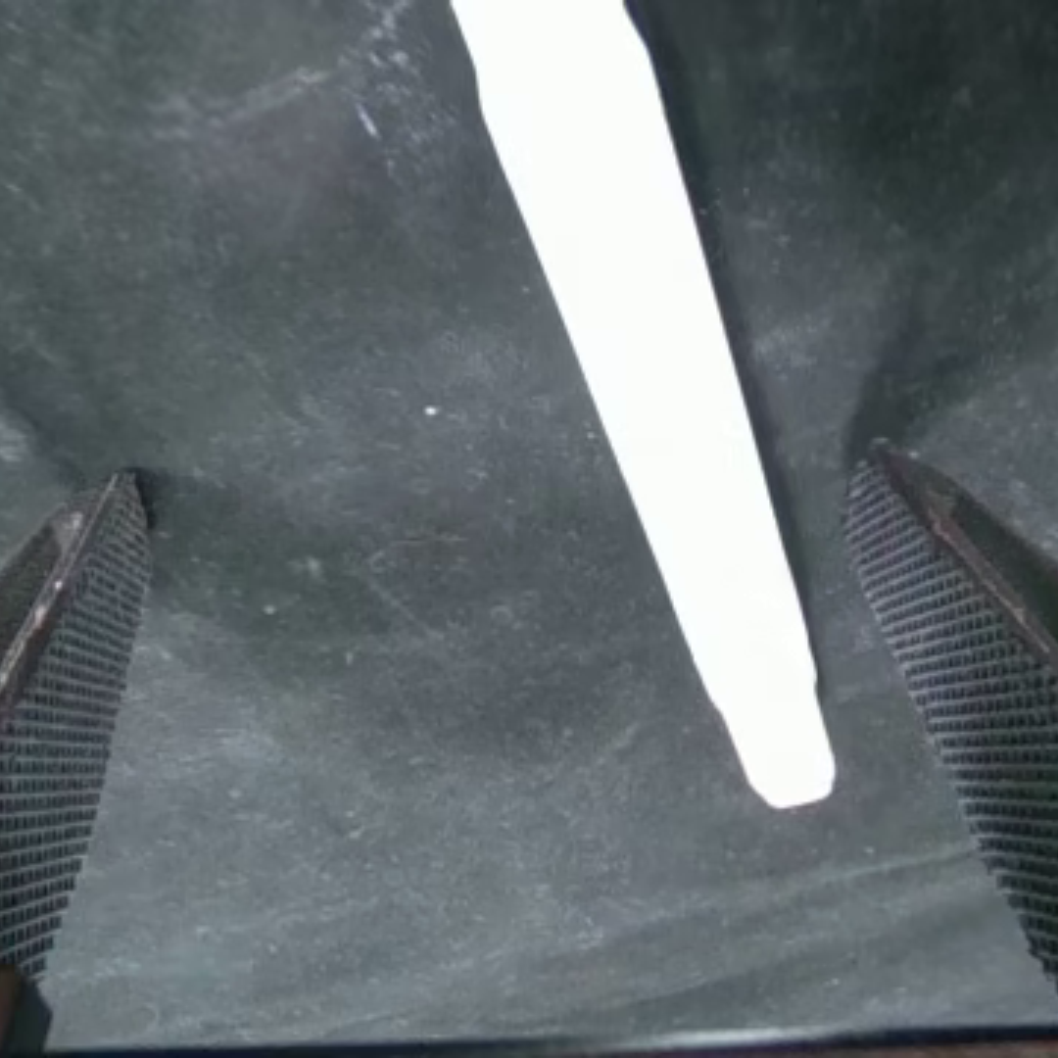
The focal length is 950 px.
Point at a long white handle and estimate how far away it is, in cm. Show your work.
Position in the image: (674, 383)
Edge pixels: (598, 413), (737, 367)
Size in pixels = √((737 - 598)² + (413 - 367)²) = 146 px
Real size ≈ 1.7 cm
Distance from the camera = focal length · real size / size in pixels = 950 · 1.7 / 146 = 11.1 cm
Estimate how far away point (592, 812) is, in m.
0.163
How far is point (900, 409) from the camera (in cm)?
11.7
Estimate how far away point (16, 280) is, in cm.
9.5
